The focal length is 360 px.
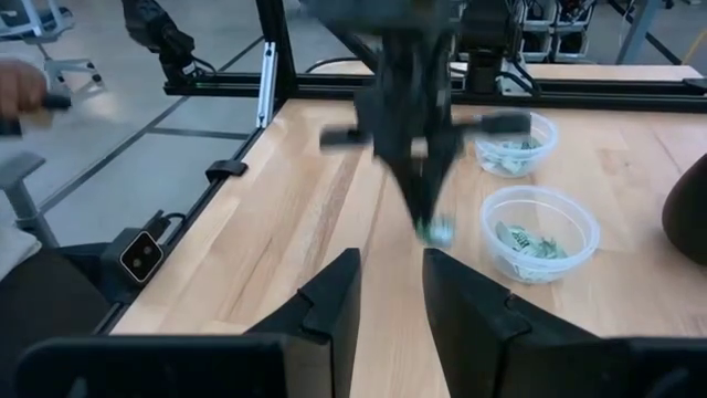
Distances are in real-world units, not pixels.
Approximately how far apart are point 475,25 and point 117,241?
0.550m

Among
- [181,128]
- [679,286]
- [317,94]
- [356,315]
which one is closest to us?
[356,315]

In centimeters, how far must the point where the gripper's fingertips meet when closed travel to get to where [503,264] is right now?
27.2

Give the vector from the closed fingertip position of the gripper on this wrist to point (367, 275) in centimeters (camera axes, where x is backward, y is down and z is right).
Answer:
(-26.6, 5.9, 0.1)

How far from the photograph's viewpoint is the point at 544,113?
58.4 cm

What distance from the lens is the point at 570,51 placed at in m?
1.946

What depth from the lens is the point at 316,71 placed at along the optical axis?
2.459 feet

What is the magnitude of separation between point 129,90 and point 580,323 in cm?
369.0

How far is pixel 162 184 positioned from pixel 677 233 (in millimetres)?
2207

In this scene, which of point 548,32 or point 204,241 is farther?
point 548,32

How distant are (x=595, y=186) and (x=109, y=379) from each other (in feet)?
1.730

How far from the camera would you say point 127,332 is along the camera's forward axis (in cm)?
34.7

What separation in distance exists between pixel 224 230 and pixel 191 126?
2382 millimetres

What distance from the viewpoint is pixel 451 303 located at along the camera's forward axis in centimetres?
8.1

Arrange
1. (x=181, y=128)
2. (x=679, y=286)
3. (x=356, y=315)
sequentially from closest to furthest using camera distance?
1. (x=356, y=315)
2. (x=679, y=286)
3. (x=181, y=128)

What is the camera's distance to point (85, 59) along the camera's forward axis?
3.533m

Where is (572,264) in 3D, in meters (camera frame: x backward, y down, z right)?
(-0.307, 0.055, 0.187)

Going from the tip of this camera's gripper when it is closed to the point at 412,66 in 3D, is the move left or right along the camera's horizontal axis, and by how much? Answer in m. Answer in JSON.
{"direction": "right", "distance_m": 0.030}

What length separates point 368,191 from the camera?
474 millimetres

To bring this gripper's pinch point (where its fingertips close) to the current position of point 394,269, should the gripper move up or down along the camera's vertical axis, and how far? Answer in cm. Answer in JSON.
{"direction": "down", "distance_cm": 5.3}

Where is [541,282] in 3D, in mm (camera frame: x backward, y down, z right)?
(-348, 79, 182)

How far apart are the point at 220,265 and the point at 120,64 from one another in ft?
13.497

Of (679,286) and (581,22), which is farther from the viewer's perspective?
(581,22)

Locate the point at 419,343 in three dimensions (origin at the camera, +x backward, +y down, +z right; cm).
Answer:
(-31.8, 12.7, 5.6)

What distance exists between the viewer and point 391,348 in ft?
1.037

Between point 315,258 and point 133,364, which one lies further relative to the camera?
point 315,258

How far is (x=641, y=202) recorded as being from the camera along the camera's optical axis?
420 mm
